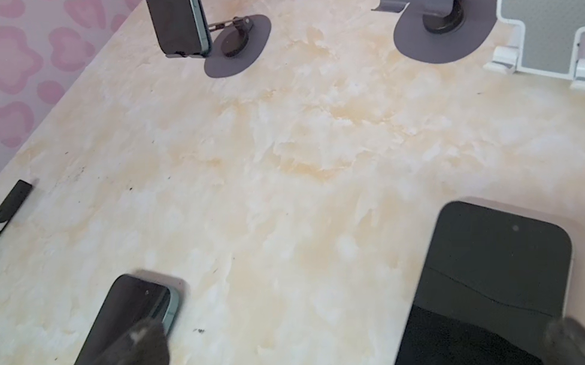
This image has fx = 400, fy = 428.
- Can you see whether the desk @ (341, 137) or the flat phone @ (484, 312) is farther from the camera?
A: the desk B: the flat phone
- A
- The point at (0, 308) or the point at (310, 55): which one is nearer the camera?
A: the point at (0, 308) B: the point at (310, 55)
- B
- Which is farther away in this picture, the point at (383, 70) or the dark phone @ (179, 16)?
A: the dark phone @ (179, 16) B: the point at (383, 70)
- A
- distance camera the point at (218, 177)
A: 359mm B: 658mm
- A
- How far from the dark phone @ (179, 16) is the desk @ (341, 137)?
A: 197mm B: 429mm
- A
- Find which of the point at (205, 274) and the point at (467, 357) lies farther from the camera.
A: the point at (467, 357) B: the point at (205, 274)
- B
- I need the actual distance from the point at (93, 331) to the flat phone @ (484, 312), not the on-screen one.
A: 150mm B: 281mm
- B
